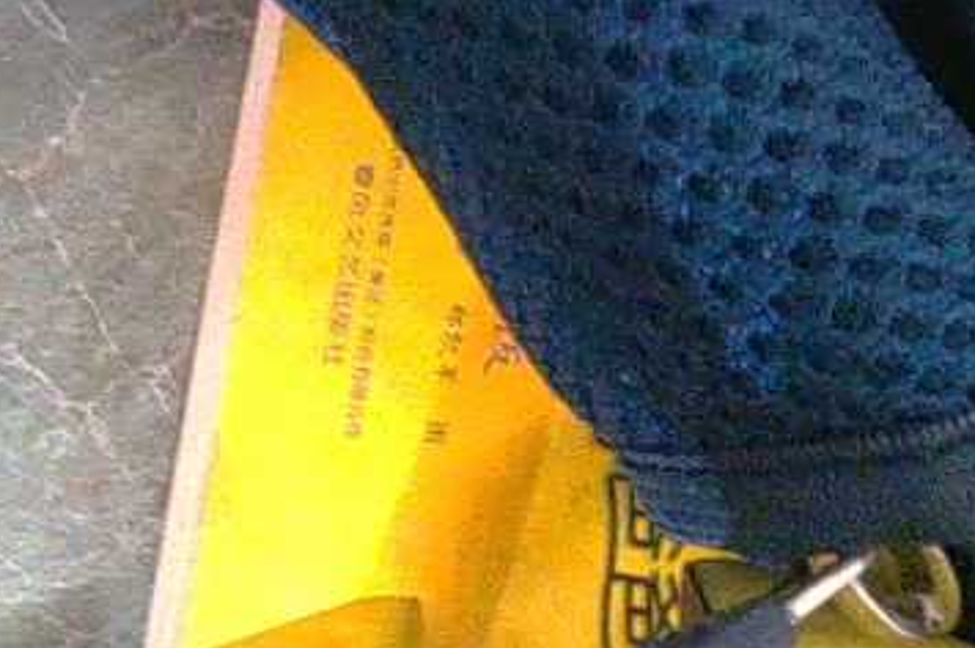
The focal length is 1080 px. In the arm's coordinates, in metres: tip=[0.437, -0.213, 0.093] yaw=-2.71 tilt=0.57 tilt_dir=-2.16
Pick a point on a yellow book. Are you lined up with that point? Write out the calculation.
Yellow book: pixel (361, 352)
Spot straight below the gripper: (345, 421)
Error right in the picture ≈ 0.002 m
Error up in the picture ≈ 0.010 m
Picture right, in the arm's axes = (cos(yaw), sin(yaw)) = (cos(-2.71), sin(-2.71)) = (-0.908, -0.418)
Picture up, in the arm's axes = (-sin(yaw), cos(yaw)) = (0.418, -0.908)
Move = error right × picture right + error up × picture up = 0.002 × (-0.908, -0.418) + 0.010 × (0.418, -0.908) = (0.002, -0.010) m
Goal = tip + move = (0.437, -0.213) + (0.002, -0.010) = (0.439, -0.223) m
Distance to move = √(0.002² + (-0.010)²) = 0.010 m
Lined up (within 0.02 m)? 0.010 < 0.02, so yes
